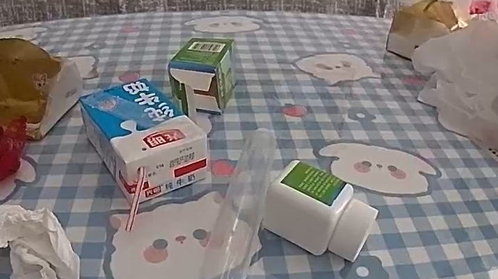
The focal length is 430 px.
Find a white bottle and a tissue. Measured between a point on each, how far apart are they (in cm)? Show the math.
White bottle: pixel (312, 209), depth ≈ 25.4 cm
Tissue: pixel (42, 257), depth ≈ 24.9 cm
Gap across the image ≈ 16.8 cm
Depth gap = 25.4 - 24.9 = 0.5 cm
Straight-line distance = √(gap across the image² + depth gap²) = √(16.8² + 0.5²) = 16.8 cm
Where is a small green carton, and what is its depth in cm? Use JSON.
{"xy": [200, 71], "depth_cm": 38.2}
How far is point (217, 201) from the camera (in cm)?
31.6
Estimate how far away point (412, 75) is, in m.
0.492
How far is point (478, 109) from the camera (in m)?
0.380
